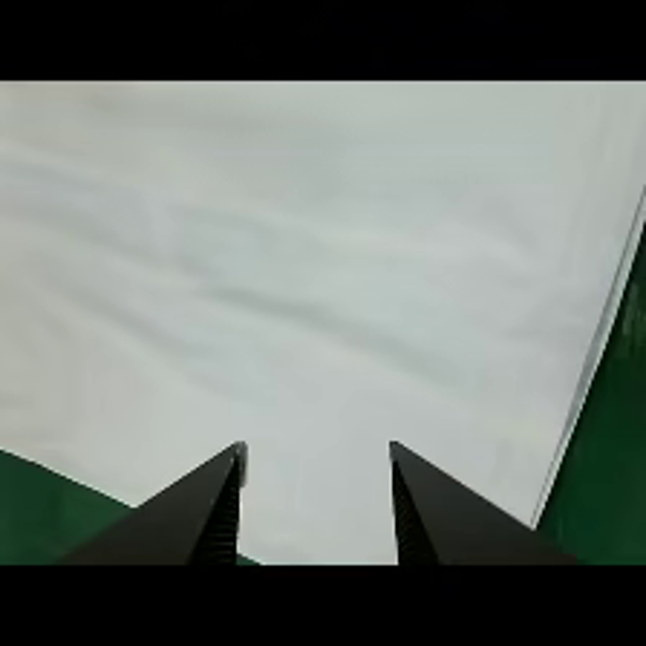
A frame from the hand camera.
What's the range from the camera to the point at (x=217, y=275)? The point at (x=217, y=275) sits about 33.4 centimeters away.
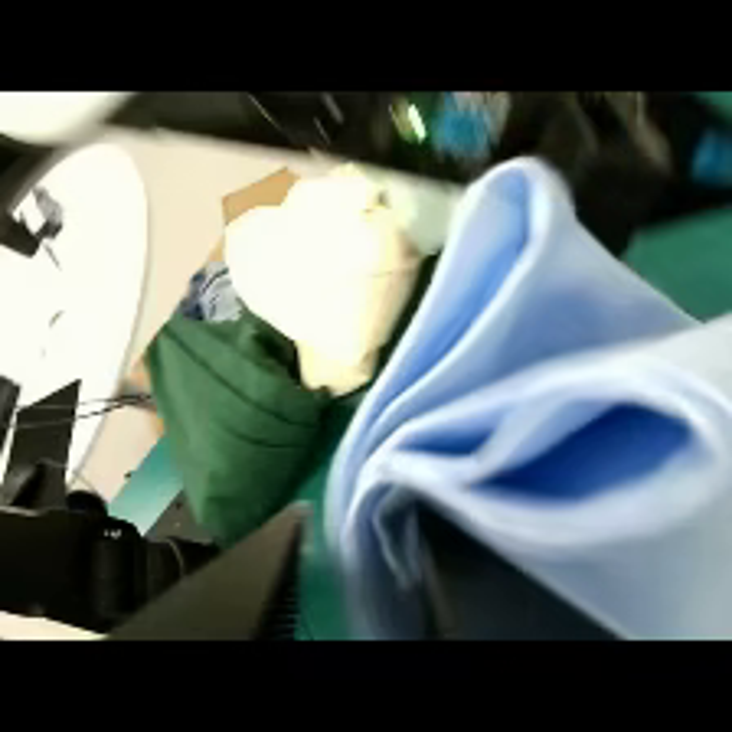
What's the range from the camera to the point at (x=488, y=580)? The point at (x=488, y=580) sits about 12.2 centimeters away.
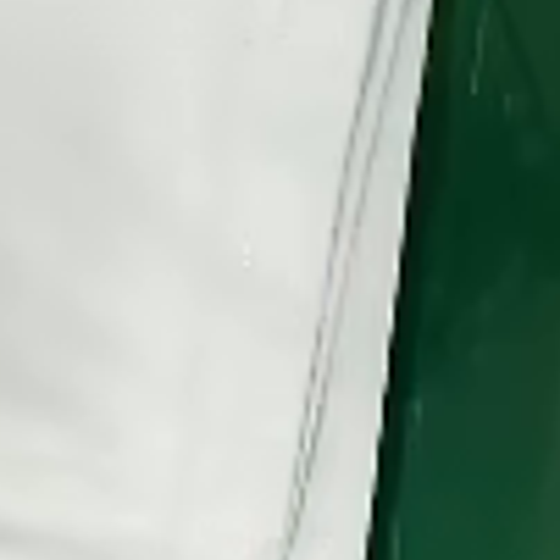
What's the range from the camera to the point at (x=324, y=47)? The point at (x=324, y=47) sits about 23.6 centimeters away.
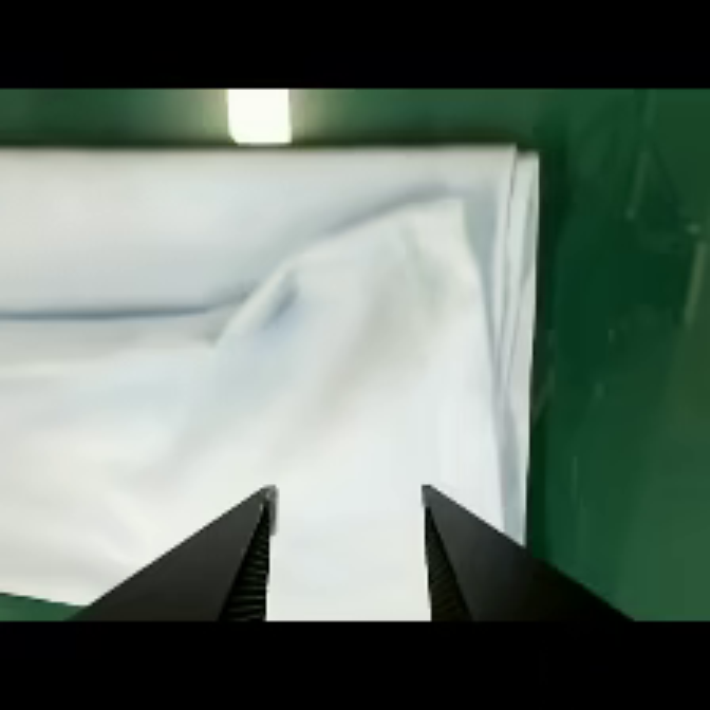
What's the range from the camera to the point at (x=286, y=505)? The point at (x=286, y=505) sits about 28.1 centimeters away.
